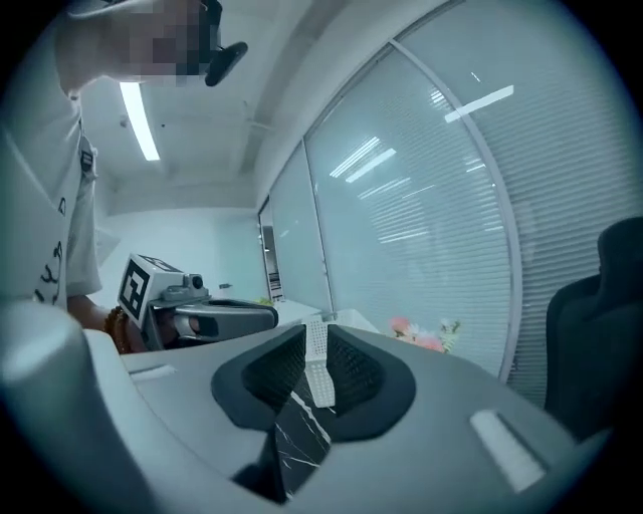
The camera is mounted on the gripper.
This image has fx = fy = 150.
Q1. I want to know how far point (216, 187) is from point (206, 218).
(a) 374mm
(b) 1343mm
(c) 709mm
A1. c

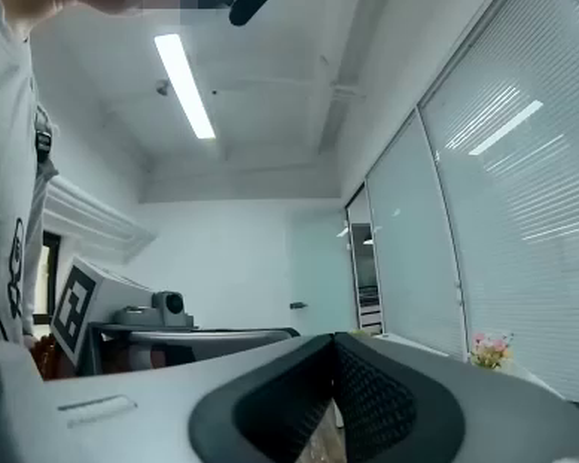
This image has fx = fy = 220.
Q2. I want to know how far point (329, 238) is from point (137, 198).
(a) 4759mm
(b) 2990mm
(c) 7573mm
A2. b

